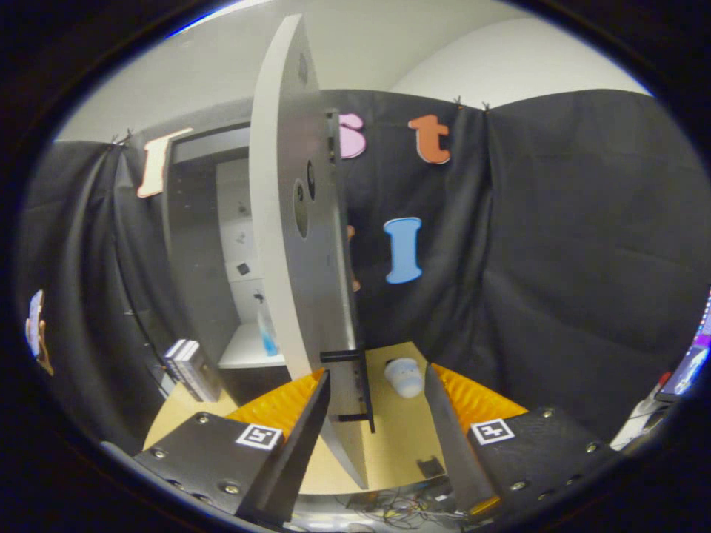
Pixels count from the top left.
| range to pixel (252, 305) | 75 cm |
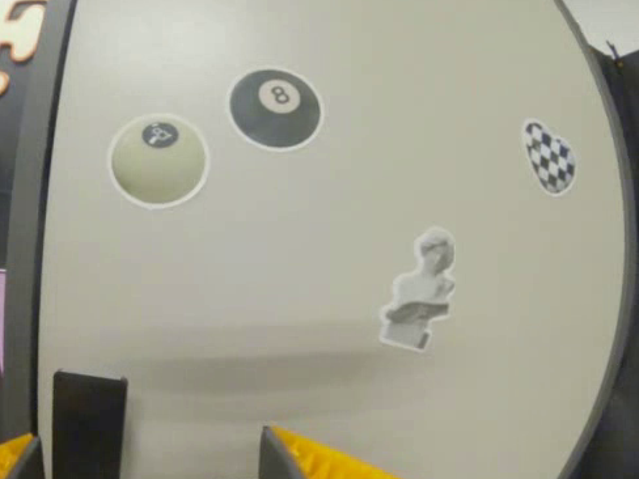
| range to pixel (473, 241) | 21 cm |
